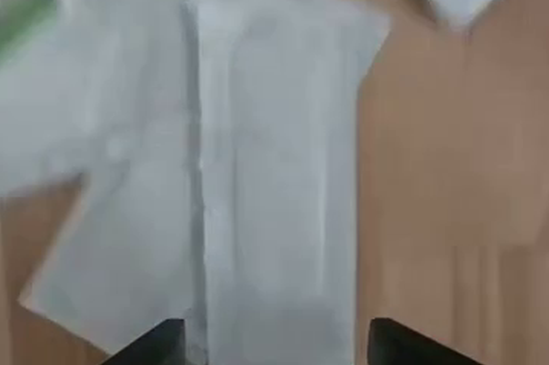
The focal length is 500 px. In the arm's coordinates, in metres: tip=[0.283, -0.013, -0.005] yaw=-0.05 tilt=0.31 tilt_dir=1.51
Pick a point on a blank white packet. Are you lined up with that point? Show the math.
Blank white packet: pixel (291, 37)
Spot straight below the gripper: (280, 330)
Error right in the image ≈ 0.002 m
Error up in the image ≈ 0.067 m
Image right, in the arm's axes = (cos(yaw), sin(yaw)) = (cos(-0.05), sin(-0.05)) = (0.999, -0.050)
Image up, in the arm's axes = (-sin(yaw), cos(yaw)) = (0.050, 0.999)
Move = error right * image right + error up * image up = 0.002 * (0.999, -0.050) + 0.067 * (0.050, 0.999) = (0.005, 0.067) m
Goal = tip + move = (0.283, -0.013) + (0.005, 0.067) = (0.288, 0.054) m
Length of the move = sqrt(0.005^2 + 0.067^2) = 0.067 m
Lined up (within 0.02 m)? 0.067 >= 0.02, so no
